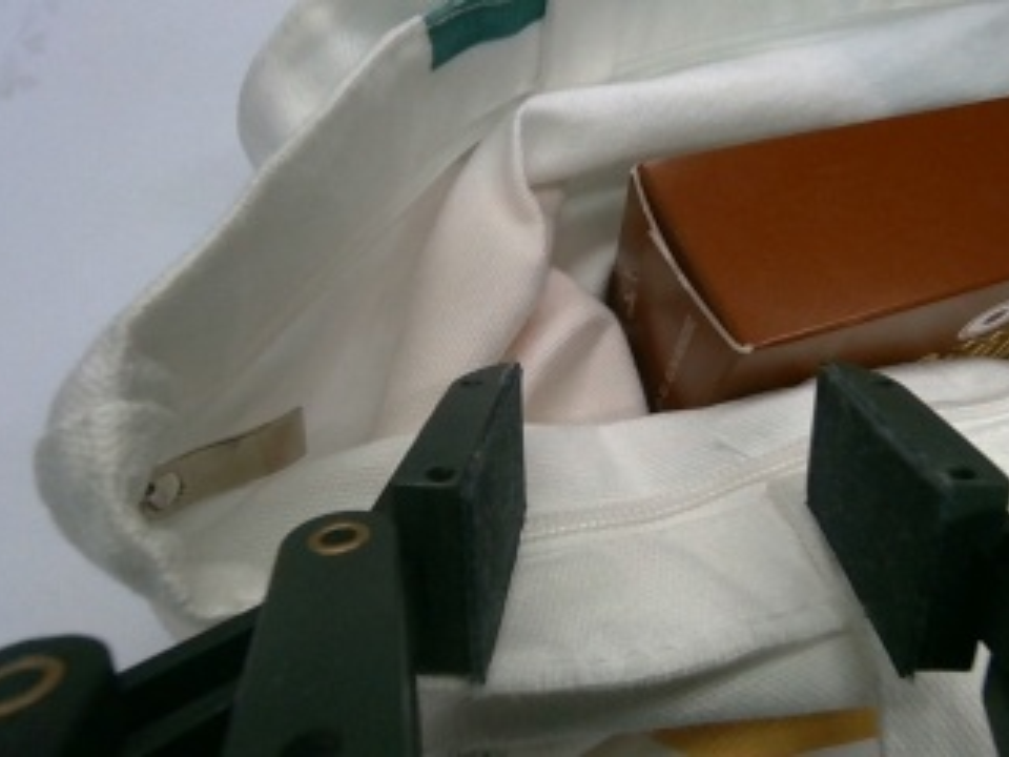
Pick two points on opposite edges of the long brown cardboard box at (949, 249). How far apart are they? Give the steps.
Actual size ~ 5.8 cm
Edges: (924, 110), (969, 355)
Size in the image = sqrt((969 - 924)**2 + (355 - 110)**2) = 249 px
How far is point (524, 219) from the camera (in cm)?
14.2
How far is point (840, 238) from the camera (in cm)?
13.7
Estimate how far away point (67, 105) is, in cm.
21.4
